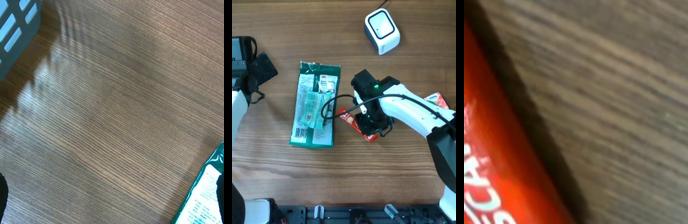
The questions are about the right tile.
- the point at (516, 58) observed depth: 9 cm
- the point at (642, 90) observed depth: 9 cm
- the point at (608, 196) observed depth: 10 cm
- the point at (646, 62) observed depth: 8 cm
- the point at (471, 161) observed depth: 8 cm
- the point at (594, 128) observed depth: 9 cm
